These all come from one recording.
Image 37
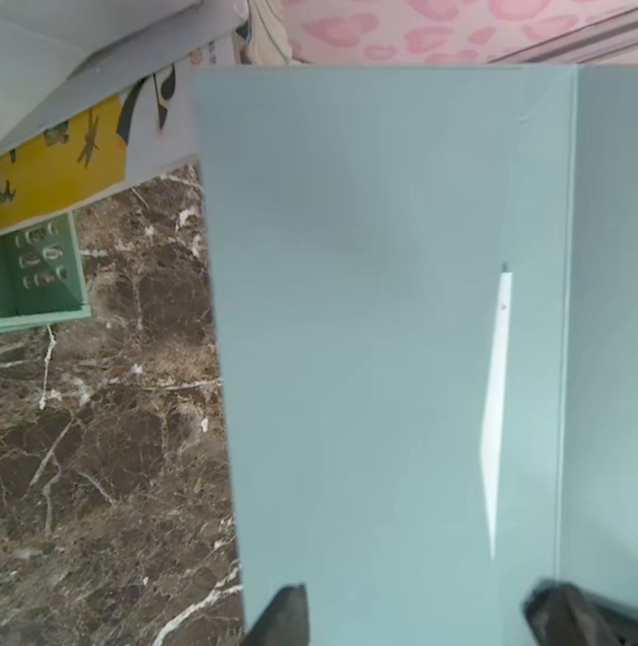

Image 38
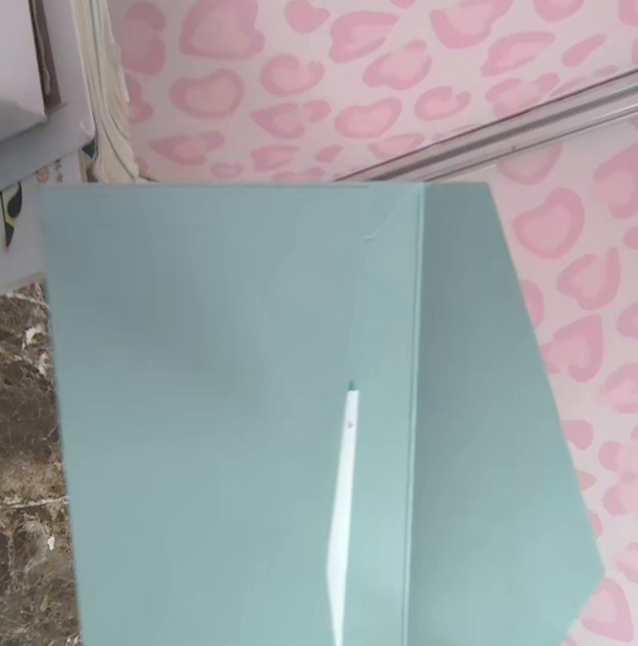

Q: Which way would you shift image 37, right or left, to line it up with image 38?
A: left
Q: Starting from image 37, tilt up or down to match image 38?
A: up
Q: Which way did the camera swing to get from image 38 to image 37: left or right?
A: left
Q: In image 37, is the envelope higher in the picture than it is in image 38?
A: yes
